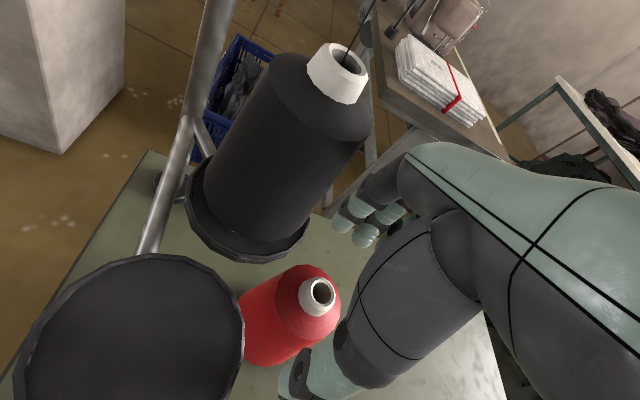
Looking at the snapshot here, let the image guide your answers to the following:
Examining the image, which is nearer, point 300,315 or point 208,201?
point 208,201

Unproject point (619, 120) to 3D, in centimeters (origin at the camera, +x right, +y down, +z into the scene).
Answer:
(198.8, -52.8, 190.9)

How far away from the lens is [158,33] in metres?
1.538

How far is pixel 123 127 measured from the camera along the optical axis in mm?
1158

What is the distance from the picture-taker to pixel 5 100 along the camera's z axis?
0.818 meters

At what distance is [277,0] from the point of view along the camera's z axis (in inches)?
98.23

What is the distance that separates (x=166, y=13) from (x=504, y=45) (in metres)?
4.103

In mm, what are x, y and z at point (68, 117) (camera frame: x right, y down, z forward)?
(-817, -268, 934)

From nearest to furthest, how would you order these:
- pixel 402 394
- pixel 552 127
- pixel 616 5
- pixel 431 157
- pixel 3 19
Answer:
pixel 431 157 < pixel 402 394 < pixel 3 19 < pixel 616 5 < pixel 552 127

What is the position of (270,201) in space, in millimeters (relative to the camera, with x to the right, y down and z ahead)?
(-26, 1, 152)

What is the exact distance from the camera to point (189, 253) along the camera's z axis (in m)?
0.294

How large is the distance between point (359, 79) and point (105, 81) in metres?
1.321

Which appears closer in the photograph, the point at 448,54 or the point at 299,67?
the point at 299,67

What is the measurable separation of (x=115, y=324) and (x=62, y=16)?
3.169 ft

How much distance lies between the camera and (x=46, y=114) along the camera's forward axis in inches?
33.39

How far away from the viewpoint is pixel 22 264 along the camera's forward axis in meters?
0.796

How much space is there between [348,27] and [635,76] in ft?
12.320

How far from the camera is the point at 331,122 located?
0.123m

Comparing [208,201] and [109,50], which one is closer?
[208,201]

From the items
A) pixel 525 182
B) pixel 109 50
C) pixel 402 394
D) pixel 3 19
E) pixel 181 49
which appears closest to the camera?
pixel 525 182

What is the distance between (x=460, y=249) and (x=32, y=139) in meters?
1.310

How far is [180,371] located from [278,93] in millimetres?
136

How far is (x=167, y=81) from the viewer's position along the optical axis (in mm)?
1398
